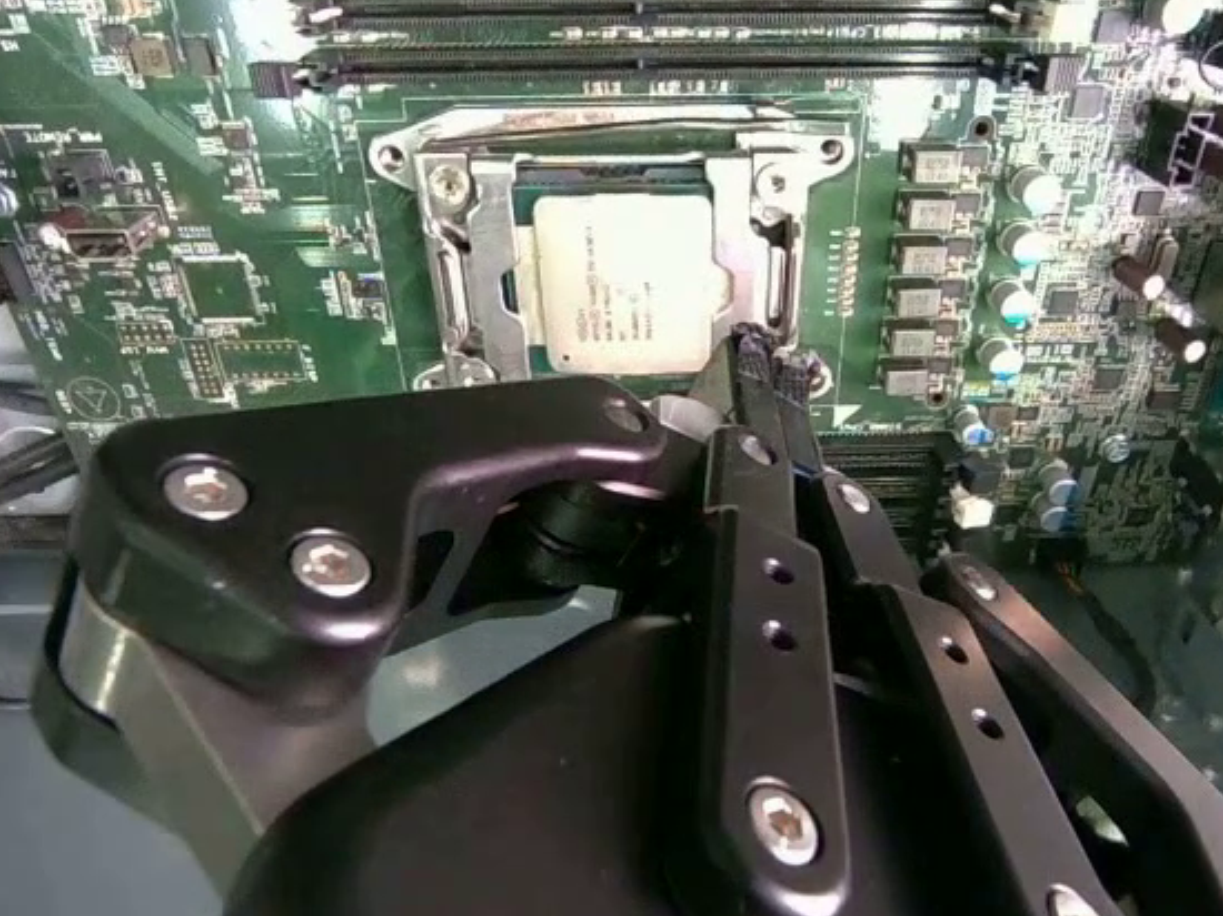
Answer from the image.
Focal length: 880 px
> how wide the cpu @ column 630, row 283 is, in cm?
Looks like 4.6 centimetres.
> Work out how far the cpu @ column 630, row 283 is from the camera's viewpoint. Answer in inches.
Close to 7.7 inches.
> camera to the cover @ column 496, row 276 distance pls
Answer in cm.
The camera is 19.5 centimetres from the cover @ column 496, row 276.
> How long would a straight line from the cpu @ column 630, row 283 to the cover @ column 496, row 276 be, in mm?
They're about 30 millimetres apart.
